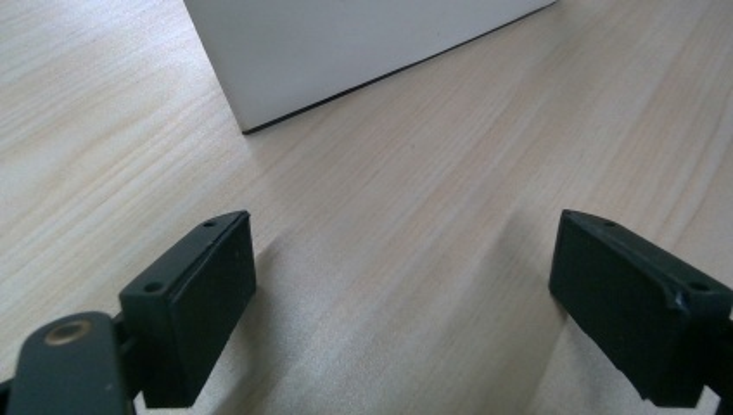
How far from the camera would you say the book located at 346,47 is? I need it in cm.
around 12.4cm
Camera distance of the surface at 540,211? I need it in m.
around 0.113m
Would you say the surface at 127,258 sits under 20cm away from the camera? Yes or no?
yes
